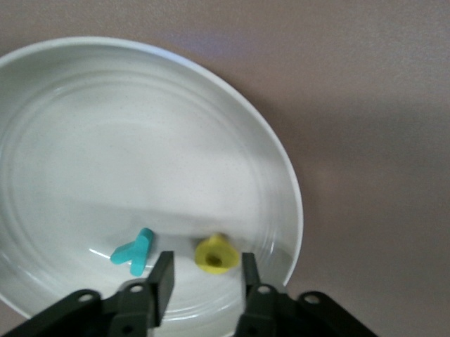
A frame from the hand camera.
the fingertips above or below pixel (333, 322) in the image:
above
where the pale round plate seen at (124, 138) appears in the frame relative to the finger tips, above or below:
above
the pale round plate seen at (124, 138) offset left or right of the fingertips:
5 centimetres left
